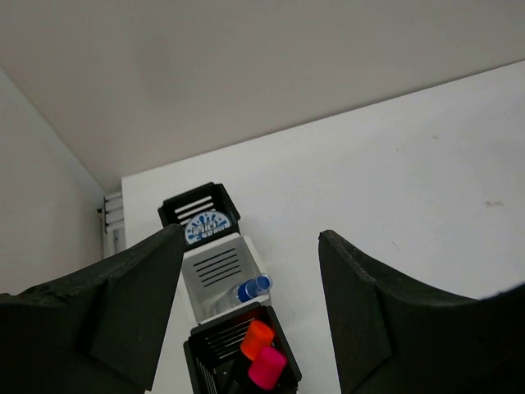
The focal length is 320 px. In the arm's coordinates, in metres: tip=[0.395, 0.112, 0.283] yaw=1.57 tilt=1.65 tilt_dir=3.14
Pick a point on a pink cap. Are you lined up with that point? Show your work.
Pink cap: pixel (265, 371)
Going straight down, the gripper lands at: (275, 359)
Offset right in the picture ≈ -0.011 m
Offset up in the picture ≈ -0.006 m
Picture right, in the arm's axes = (cos(yaw), sin(yaw)) = (cos(1.57), sin(1.57)) = (0.001, 1.000)
Picture up, in the arm's axes = (-sin(yaw), cos(yaw)) = (-1.000, 0.001)
Move = offset right * picture right + offset up * picture up = -0.011 * (0.001, 1.000) + (-0.006) * (-1.000, 0.001) = (0.006, -0.011) m
Goal = tip + move = (0.395, 0.112) + (0.006, -0.011) = (0.401, 0.101) m
Length of the move = sqrt(0.006^2 + (-0.011)^2) = 0.013 m
Lined up (within 0.02 m)? 0.013 < 0.02, so yes
